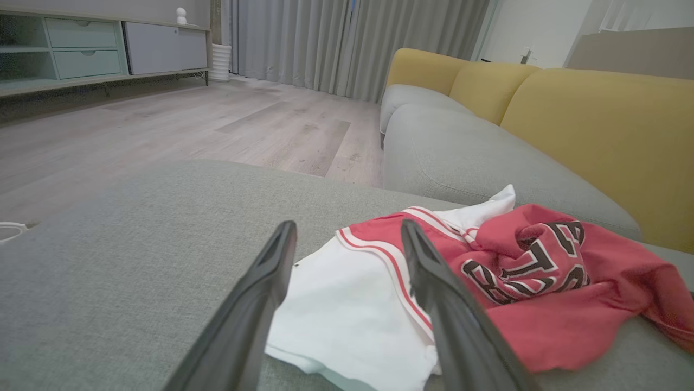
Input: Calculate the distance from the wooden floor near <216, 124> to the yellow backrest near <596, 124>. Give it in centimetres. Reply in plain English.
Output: The Euclidean distance from the wooden floor near <216, 124> to the yellow backrest near <596, 124> measures 182.5 centimetres.
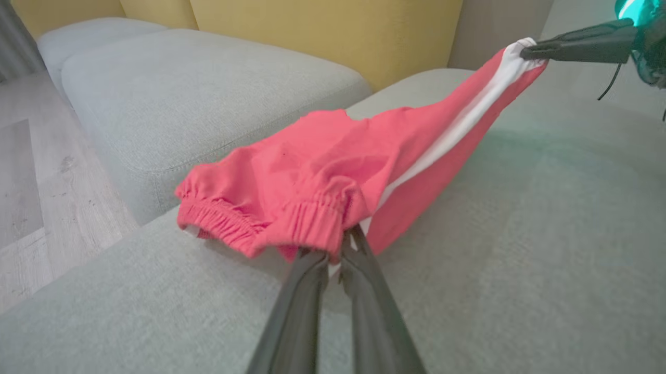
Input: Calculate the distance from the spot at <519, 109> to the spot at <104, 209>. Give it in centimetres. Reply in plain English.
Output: The Euclidean distance from the spot at <519, 109> to the spot at <104, 209> measures 110.4 centimetres.
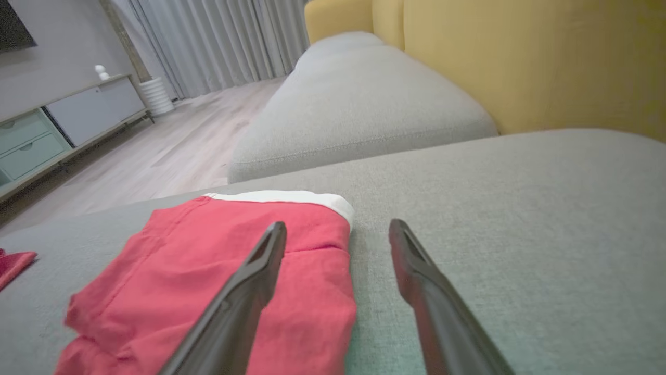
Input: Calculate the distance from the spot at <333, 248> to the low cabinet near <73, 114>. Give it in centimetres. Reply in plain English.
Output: The Euclidean distance from the spot at <333, 248> to the low cabinet near <73, 114> measures 261.3 centimetres.
